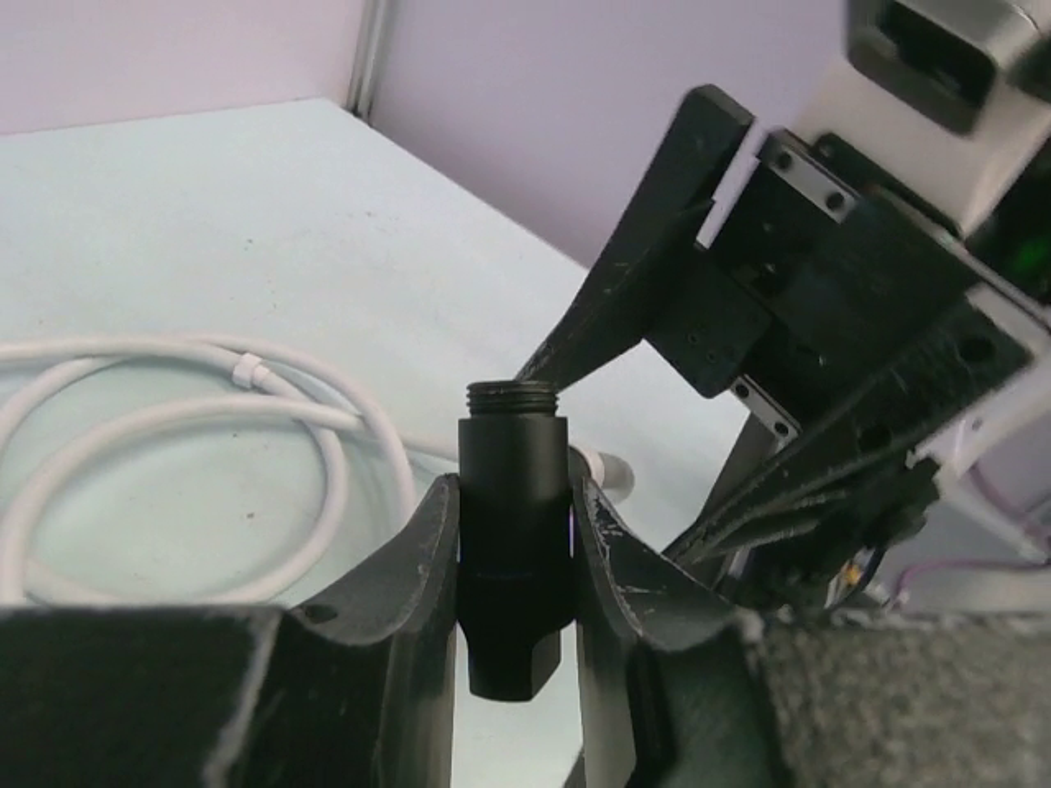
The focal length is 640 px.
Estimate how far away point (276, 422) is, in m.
0.47
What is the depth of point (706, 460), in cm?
62.9
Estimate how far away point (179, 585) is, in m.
0.36
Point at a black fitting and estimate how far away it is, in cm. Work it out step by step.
Pixel: (516, 565)
Opposite edges: (514, 381), (514, 700)
Apparent size = 700 - 381 = 319 px
Physical size ≈ 6.4 cm
Distance from the camera = focal length * physical size / apparent size = 640 * 6.4 / 319 = 12.8 cm
